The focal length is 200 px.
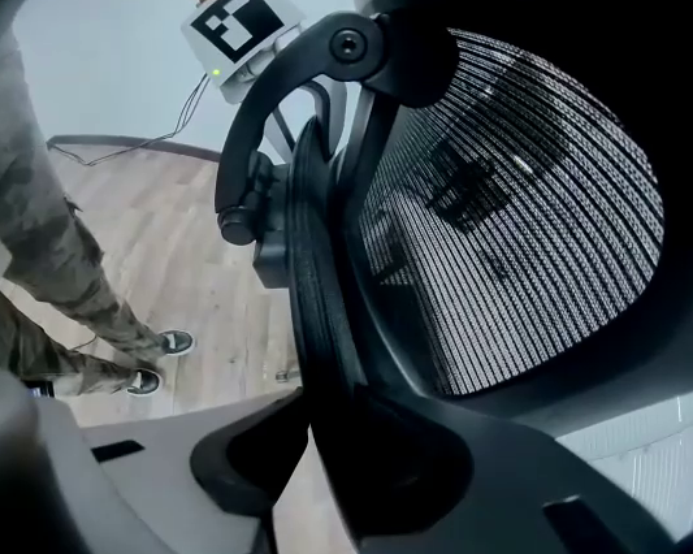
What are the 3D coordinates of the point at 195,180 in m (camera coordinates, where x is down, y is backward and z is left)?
(-0.727, -1.129, 1.080)

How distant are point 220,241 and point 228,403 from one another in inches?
34.24

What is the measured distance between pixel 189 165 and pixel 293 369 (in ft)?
5.483

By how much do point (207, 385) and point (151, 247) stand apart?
0.781 m

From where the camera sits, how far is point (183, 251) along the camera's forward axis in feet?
2.827

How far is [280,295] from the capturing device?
41.29 inches

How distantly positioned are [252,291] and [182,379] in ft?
1.768

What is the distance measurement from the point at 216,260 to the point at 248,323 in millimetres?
399

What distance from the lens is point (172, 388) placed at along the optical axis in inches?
21.73

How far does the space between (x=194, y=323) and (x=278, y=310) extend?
42.6cm

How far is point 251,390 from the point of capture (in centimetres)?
72.5

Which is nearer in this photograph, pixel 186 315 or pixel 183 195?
pixel 186 315

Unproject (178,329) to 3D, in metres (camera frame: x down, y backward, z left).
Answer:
(0.227, -0.680, 0.742)

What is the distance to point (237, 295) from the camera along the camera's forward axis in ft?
2.995

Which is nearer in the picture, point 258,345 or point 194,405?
point 194,405

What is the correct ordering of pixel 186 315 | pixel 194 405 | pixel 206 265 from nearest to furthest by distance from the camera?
pixel 194 405
pixel 186 315
pixel 206 265

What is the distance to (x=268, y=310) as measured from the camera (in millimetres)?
968

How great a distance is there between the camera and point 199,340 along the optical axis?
2.338 ft

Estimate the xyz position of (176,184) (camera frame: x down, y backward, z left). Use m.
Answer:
(-0.673, -1.027, 1.170)

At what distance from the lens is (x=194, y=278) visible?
830mm

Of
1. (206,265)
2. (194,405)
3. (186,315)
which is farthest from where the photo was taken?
(206,265)

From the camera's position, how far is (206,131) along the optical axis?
3.667 ft

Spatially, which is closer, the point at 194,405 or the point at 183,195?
the point at 194,405
